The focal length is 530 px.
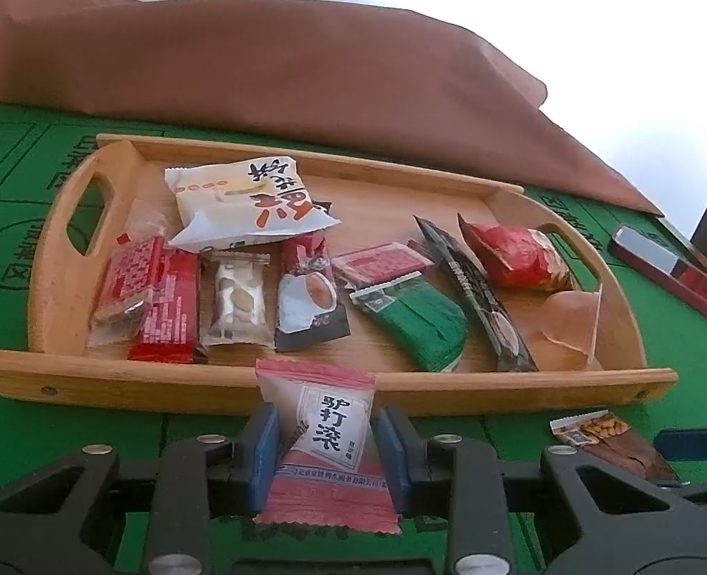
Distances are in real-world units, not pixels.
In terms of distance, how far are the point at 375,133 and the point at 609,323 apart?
303 millimetres

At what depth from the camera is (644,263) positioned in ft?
1.499

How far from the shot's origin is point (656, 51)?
39.40 inches

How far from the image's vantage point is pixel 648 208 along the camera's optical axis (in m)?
0.602

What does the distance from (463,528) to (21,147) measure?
0.471m

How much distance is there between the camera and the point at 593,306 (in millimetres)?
282

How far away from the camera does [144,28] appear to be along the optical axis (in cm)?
44.3

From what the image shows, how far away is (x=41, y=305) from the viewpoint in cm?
20.5

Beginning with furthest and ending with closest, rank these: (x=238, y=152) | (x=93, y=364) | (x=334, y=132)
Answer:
(x=334, y=132)
(x=238, y=152)
(x=93, y=364)

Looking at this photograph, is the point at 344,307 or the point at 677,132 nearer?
the point at 344,307

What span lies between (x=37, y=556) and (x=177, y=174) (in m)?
0.317

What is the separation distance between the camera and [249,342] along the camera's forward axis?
0.248 metres

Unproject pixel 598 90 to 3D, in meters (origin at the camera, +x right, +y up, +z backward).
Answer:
(0.568, 0.451, -1.054)

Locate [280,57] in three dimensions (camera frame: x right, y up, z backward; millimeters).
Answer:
(-74, 238, -502)

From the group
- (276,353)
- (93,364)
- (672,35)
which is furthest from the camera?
(672,35)

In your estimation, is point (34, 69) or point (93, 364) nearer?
point (93, 364)

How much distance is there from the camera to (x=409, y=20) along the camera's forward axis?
1.945 feet

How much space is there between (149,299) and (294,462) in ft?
0.409

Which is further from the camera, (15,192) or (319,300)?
(15,192)

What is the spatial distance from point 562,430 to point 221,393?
179mm

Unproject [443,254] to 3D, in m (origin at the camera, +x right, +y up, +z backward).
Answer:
(0.058, 0.022, -0.338)

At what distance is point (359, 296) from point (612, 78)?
3.518 feet

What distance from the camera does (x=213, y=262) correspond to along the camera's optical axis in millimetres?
282
